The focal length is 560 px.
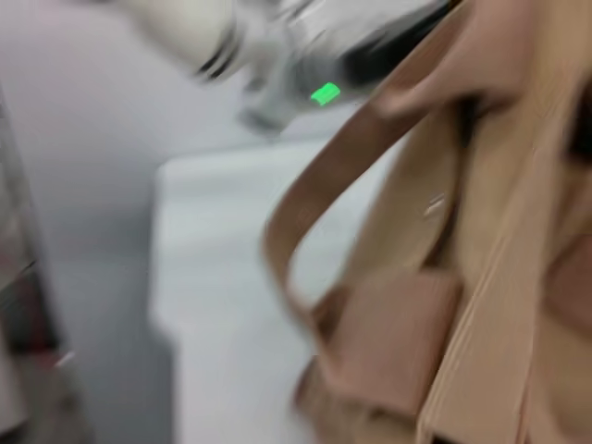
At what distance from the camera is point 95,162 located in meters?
0.686

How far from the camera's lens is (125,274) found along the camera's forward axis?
772 mm

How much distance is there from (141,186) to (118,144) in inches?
2.37

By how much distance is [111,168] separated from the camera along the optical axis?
0.694 metres

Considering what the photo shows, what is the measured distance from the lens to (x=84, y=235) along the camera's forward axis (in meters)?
0.731

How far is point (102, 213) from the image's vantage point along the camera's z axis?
721 millimetres

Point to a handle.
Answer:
(320,204)

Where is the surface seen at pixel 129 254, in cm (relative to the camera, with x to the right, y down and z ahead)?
(-23.2, 4.2, 75.7)

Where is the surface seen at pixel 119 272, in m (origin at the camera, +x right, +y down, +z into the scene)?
(-0.249, 0.066, 0.768)

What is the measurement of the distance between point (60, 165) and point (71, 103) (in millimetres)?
81

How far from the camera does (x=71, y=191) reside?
69.9 cm

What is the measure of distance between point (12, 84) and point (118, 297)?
311 mm

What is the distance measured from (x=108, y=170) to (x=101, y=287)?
0.177m

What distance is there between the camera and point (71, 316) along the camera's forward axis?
789 millimetres

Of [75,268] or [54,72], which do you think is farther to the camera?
[75,268]

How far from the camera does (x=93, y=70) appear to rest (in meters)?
0.629
